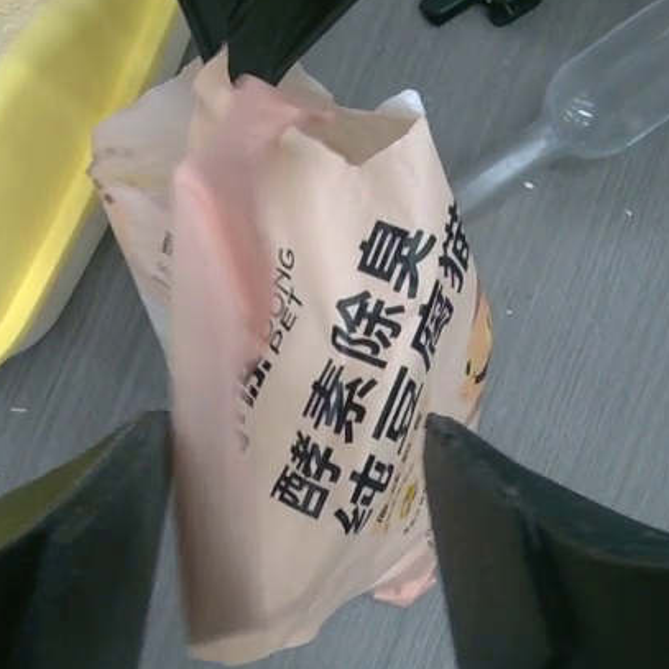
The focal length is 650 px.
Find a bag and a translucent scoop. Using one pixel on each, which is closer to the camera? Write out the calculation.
Bag: at (285, 221), depth ≈ 19.8 cm
Translucent scoop: at (632, 81), depth ≈ 39.9 cm
Compare the depths: 19.8 < 39.9
Closer: bag
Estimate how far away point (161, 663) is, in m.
0.398
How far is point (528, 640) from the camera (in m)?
0.081
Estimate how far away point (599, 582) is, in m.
0.062
